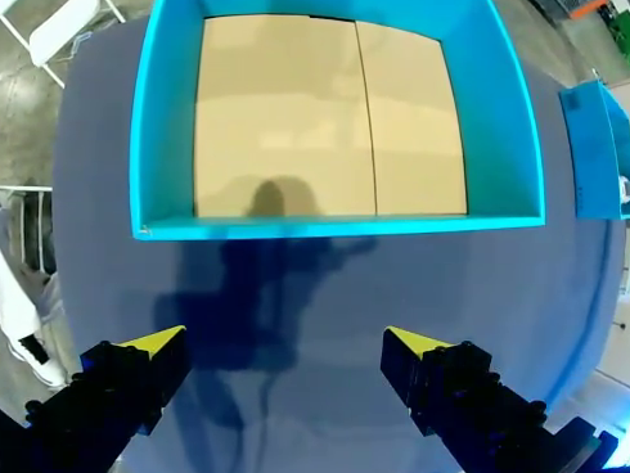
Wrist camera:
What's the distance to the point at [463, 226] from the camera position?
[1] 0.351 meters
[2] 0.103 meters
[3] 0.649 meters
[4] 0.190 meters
[4]

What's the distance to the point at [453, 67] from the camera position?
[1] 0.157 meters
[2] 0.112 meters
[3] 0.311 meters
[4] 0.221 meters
[3]

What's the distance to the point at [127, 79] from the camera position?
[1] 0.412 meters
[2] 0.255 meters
[2]

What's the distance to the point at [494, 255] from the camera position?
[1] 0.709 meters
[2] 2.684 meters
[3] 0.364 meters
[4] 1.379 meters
[3]

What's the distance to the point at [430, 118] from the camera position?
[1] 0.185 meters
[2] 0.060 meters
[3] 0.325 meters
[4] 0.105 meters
[3]

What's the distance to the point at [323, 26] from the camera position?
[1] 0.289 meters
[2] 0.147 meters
[1]

